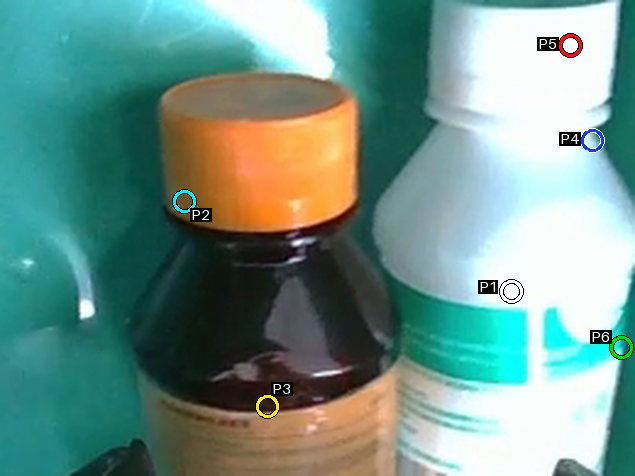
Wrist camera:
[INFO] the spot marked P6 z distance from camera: 16.7 cm
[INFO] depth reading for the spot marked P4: 15.5 cm
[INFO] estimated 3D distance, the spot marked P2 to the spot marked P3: 3.2 cm
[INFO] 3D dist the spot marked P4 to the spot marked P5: 1.8 cm
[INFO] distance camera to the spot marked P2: 13.9 cm
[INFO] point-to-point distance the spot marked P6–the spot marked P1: 3.1 cm
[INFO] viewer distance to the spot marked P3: 14.0 cm
